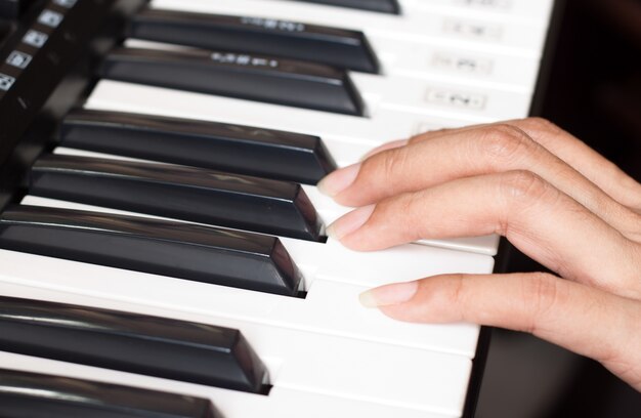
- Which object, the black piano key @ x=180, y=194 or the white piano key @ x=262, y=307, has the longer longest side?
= white piano key
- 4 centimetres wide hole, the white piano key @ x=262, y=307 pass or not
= Yes.
